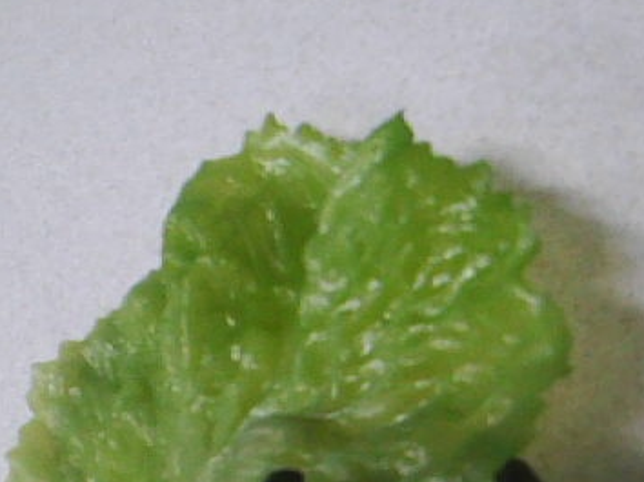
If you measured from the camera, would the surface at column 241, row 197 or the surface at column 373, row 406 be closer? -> surface at column 373, row 406
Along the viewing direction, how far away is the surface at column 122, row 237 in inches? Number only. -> 8.2
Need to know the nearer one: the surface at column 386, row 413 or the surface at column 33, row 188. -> surface at column 386, row 413
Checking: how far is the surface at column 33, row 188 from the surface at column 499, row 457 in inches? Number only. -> 6.1
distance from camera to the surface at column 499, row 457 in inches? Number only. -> 4.4
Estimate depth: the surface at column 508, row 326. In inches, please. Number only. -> 4.7
